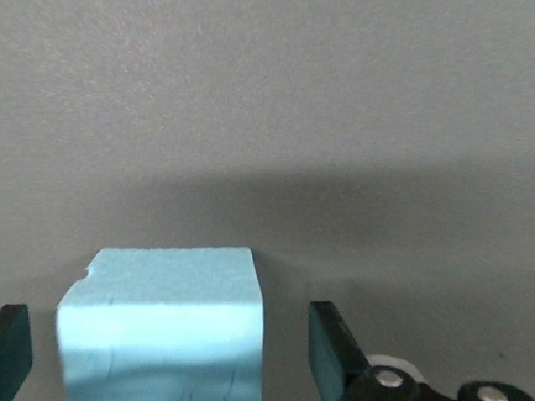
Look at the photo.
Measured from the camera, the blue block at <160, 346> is 13.0 cm away.
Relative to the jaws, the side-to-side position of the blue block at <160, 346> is 0.1 cm to the left.
